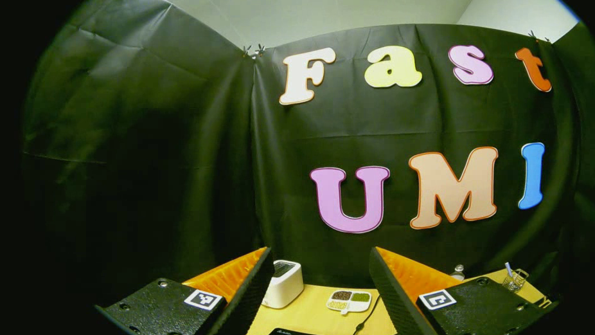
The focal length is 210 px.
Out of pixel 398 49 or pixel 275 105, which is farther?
pixel 275 105

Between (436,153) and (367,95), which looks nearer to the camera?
(436,153)

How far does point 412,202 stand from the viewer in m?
0.65

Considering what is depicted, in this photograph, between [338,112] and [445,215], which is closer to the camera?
[445,215]

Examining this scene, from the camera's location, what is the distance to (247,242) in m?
0.85

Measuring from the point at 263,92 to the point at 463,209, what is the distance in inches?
43.91

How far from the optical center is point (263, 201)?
3.065ft

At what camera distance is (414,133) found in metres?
0.66

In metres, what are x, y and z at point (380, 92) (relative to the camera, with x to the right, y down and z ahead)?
(0.328, -0.342, 0.722)

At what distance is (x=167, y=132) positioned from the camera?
59.7cm

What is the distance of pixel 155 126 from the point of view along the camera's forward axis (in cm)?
55.5

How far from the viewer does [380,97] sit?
721 millimetres

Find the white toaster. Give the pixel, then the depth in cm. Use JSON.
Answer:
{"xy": [284, 283], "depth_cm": 61.8}

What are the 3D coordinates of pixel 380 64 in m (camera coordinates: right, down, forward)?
(0.347, -0.502, 0.727)

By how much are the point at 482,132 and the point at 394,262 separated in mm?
754

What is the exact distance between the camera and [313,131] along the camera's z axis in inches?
33.77

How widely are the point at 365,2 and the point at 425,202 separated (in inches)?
70.13

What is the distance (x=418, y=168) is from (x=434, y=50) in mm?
606
